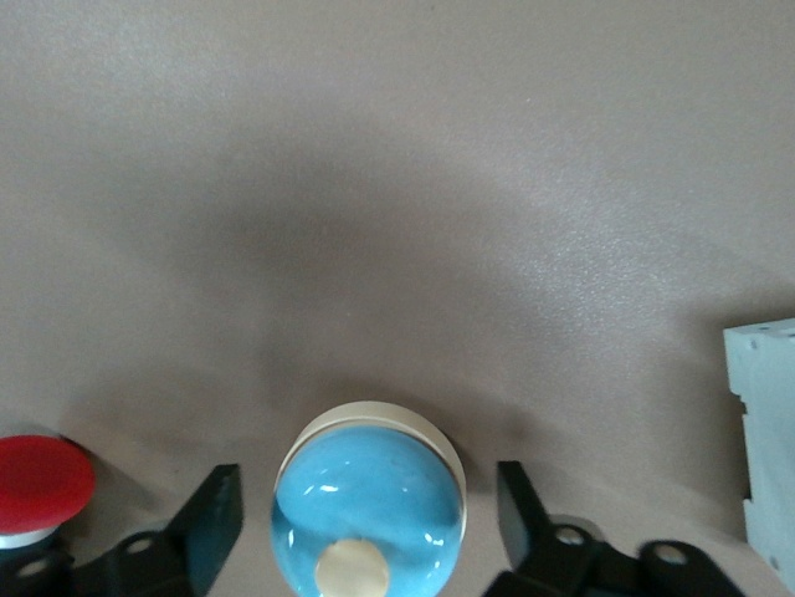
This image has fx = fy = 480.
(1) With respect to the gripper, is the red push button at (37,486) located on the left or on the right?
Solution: Left.
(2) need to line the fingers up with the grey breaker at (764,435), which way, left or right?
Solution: Right.
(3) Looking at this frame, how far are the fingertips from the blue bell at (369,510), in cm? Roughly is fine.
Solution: 3 centimetres.
